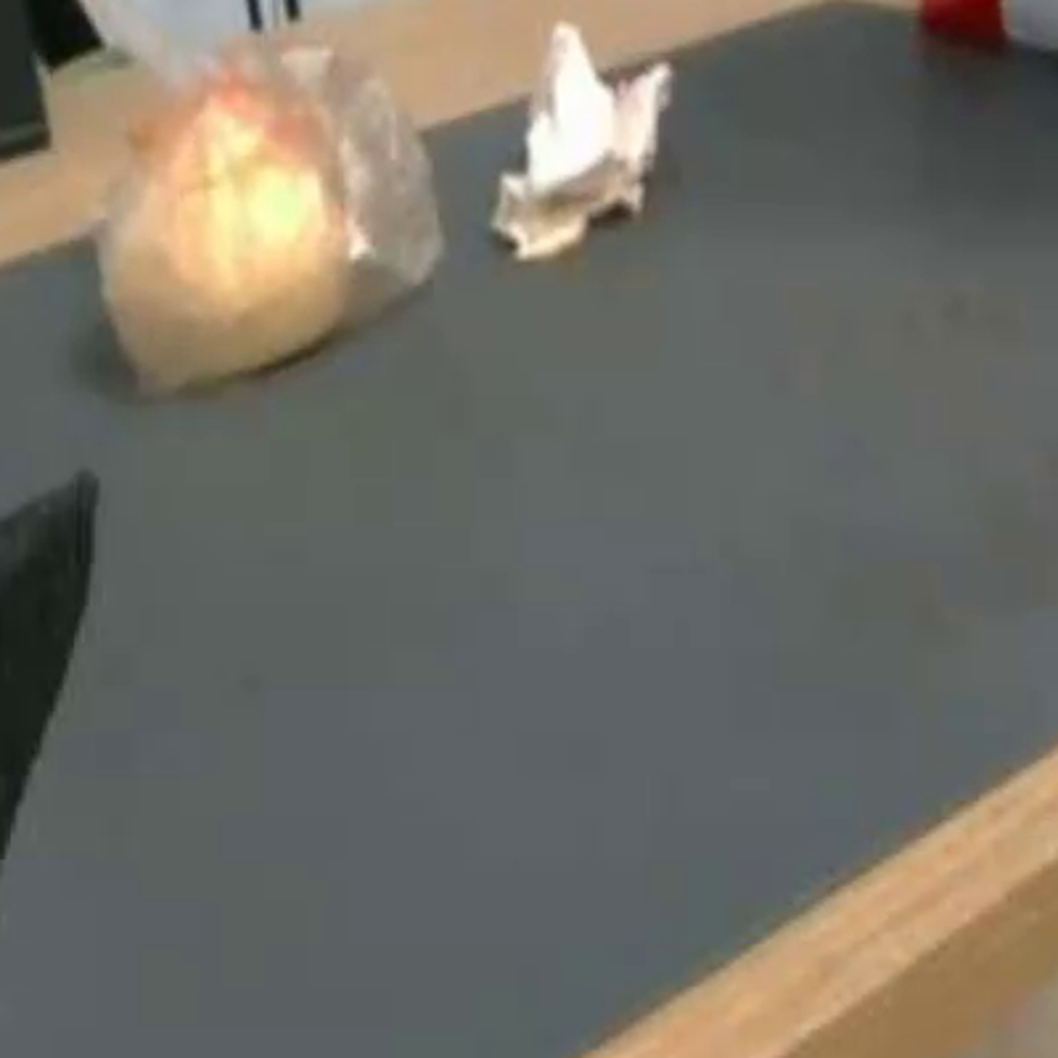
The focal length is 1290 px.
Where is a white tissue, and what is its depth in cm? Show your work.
Position in the image: (593, 136)
Edge pixels: (526, 135), (646, 176)
Span in pixels = sqrt((646 - 526)^2 + (176 - 135)^2) = 127 px
Physical span: about 4.6 cm
Depth = focal length * physical span / span in pixels = 1290 * 4.6 / 127 = 46.7 cm
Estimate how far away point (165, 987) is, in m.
0.219
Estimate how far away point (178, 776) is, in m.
0.258
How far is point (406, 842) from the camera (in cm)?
23.7
